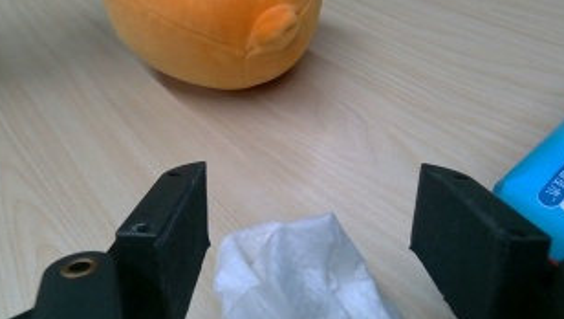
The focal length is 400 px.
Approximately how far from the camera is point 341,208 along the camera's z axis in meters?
0.20

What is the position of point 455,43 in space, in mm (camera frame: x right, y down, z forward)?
(125, -84, 291)

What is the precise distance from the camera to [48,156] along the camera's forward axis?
25.4cm

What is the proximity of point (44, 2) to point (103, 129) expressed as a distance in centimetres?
25.7

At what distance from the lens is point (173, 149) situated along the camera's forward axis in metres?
0.25

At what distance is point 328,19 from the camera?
33.2 cm

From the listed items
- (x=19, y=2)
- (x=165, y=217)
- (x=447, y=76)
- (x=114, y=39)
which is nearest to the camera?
(x=165, y=217)

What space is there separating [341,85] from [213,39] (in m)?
0.09

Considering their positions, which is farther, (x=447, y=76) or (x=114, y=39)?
(x=114, y=39)

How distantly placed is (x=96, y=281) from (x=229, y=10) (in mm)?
188

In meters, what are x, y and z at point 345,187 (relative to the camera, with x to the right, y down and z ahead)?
(0.033, 0.015, 0.212)

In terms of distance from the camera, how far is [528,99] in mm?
243

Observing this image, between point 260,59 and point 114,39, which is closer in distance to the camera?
point 260,59

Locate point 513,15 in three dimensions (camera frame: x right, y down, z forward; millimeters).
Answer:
(177, -110, 308)

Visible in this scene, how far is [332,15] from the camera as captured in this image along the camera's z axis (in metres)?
0.34

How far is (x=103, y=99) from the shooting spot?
0.29m

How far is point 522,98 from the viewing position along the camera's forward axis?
244 millimetres

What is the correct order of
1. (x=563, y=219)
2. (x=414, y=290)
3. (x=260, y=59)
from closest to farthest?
1. (x=563, y=219)
2. (x=414, y=290)
3. (x=260, y=59)

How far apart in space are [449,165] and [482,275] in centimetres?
15.1

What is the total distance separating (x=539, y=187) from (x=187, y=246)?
109mm

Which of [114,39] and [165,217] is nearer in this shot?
[165,217]

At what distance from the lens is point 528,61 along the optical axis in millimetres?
268

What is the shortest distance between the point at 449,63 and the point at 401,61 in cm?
3.1
